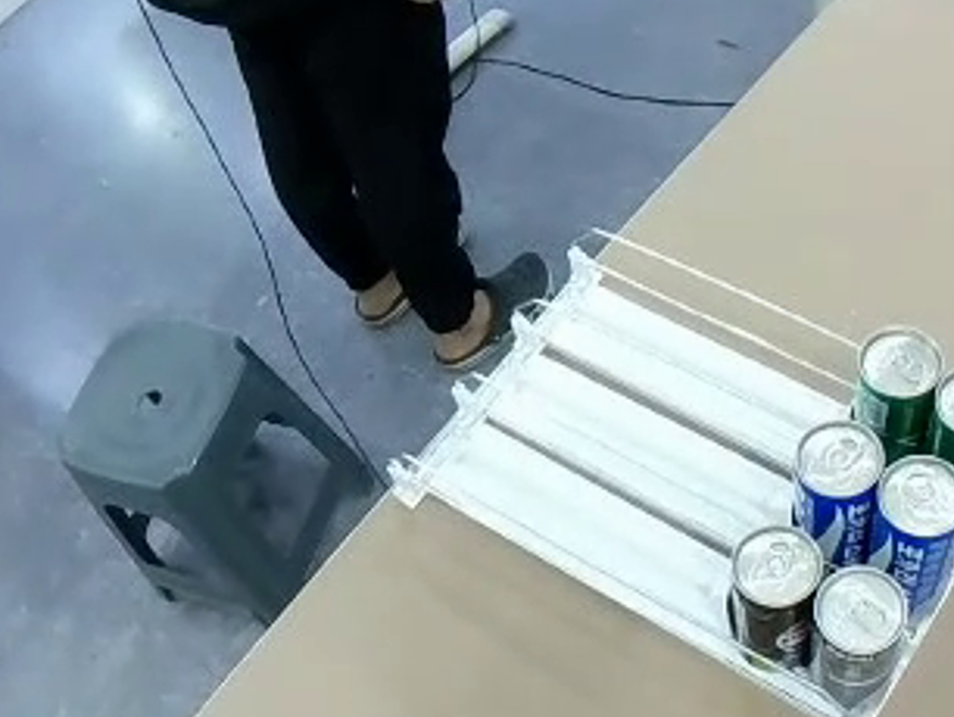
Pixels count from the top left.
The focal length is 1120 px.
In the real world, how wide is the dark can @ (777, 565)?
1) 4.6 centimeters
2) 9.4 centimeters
1)
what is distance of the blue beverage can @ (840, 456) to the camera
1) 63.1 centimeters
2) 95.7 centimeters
1)
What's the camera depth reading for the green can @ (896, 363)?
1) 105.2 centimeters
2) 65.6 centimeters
2)
